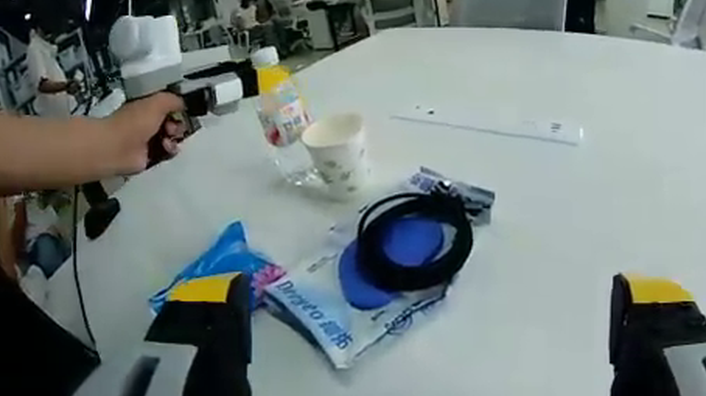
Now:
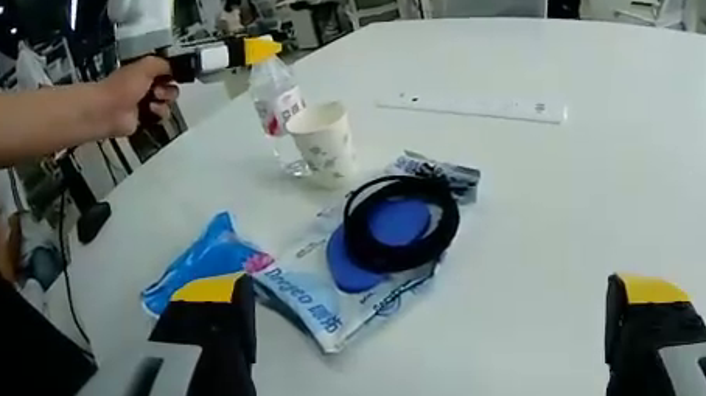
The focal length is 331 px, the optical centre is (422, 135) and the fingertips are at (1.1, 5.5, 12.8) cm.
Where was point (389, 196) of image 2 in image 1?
[403, 213]
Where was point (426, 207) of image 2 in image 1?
[440, 226]
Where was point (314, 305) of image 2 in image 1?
[326, 320]
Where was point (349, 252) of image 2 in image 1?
[361, 269]
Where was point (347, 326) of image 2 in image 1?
[358, 343]
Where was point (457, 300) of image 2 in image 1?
[469, 319]
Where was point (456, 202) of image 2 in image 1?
[470, 223]
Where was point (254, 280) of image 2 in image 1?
[265, 292]
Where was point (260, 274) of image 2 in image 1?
[271, 286]
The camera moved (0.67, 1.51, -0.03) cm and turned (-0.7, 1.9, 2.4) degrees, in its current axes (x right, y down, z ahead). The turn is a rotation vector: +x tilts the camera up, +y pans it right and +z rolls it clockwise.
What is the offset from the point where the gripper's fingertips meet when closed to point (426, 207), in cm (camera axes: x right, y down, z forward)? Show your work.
Match in image 1: (440, 226)
Lens distortion: too large to triangulate
Depth ≈ 30.7 cm
Right of the camera = (x − centre x) × depth ÷ focal length = (426 − 422) × 30.7 ÷ 331 = 0.4 cm
Down from the camera = (y − centre y) × depth ÷ focal length = (207 − 135) × 30.7 ÷ 331 = 6.7 cm
From the fingertips = (right, down, depth) − fingertips = (0.4, 6.7, 30.7) − (1.1, 5.5, 12.8) = (-0.7, 1.2, 17.9) cm
If I closed now, would that point be between the fingertips? no
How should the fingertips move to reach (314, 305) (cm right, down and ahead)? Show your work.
Match in image 1: (326, 320)
Lens distortion: too large to triangulate
Depth ≈ 21.9 cm
Right of the camera ≈ -8.3 cm
Down from the camera ≈ 13.0 cm
From the fingertips = (right, down, depth) − fingertips = (-8.3, 13.0, 21.9) − (1.1, 5.5, 12.8) = (-9.4, 7.5, 9.1) cm
If I closed now, would that point be between the fingertips? no
